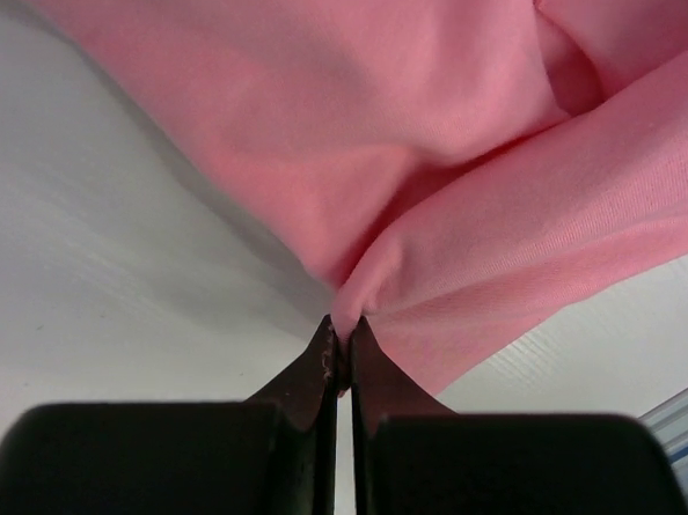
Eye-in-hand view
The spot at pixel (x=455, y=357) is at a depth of 16.6cm.
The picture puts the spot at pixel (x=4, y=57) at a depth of 10.1cm.
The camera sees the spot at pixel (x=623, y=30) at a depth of 11.9cm.
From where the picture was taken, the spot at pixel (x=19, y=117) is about 10.9cm away.
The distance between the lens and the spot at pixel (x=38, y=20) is 9.9cm.
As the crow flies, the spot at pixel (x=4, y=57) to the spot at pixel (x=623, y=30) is 15.1cm.
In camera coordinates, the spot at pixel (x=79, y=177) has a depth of 11.9cm.
